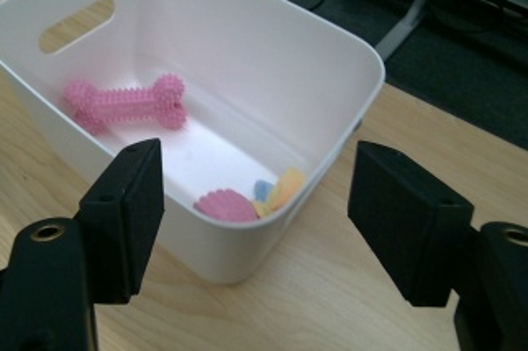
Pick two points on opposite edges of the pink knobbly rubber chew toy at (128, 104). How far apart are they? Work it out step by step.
True span ≈ 10.3 cm
Endpoints: (75, 108), (181, 101)
Span in the image = √((181 - 75)² + (108 - 101)²) = 106 px
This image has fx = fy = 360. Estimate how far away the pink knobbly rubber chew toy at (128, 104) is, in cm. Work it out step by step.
Depth = focal length · true span / span in the image = 360 · 10.3 / 106 = 35.0 cm
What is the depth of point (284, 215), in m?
0.193
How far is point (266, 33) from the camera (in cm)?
30.8
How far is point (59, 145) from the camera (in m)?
0.296
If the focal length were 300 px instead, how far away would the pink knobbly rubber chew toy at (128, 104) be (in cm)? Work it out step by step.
Depth = focal length · true span / span in the image = 300 · 10.3 / 106 = 29.2 cm
